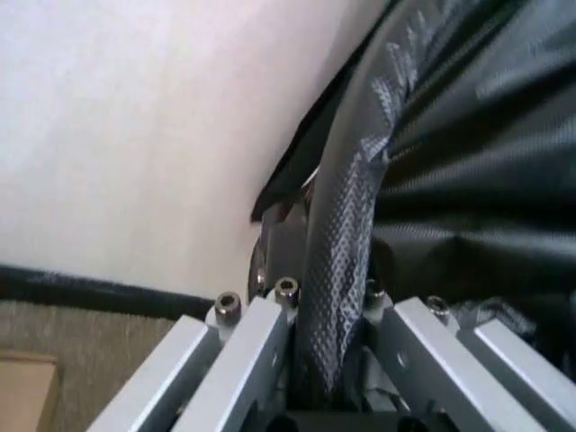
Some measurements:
- Report the point-to-point distance between the spot at pixel [325, 76] and the spot at pixel [203, 135]. (Unit: cm)
- 12.2 centimeters
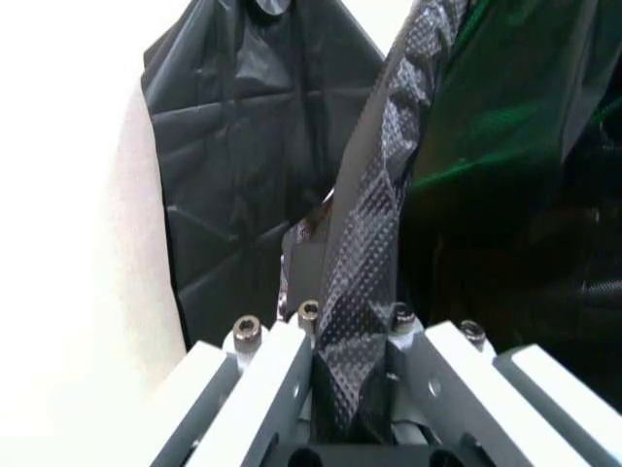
- Report the point-to-point distance between the spot at pixel [328, 54] and the spot at pixel [86, 21]. (Unit: cm)
- 24.0 centimeters
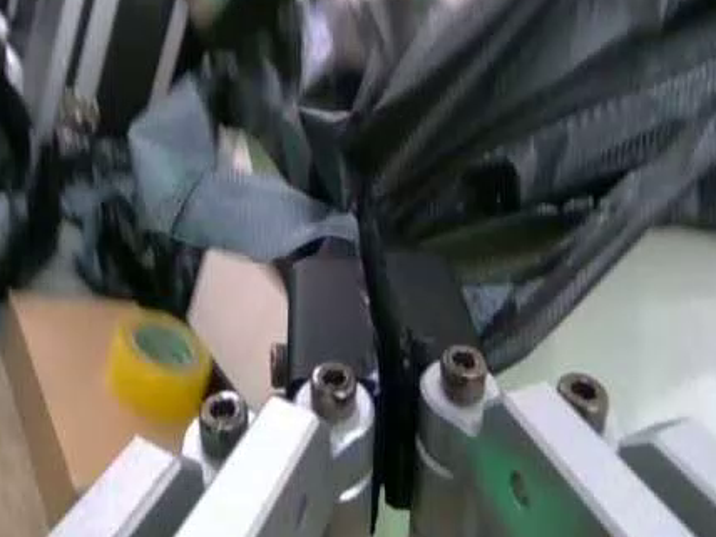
- Report the point-to-point distance between the spot at pixel [46, 420] and the spot at pixel [669, 322]. (Unit: cm)
- 55.9 centimeters
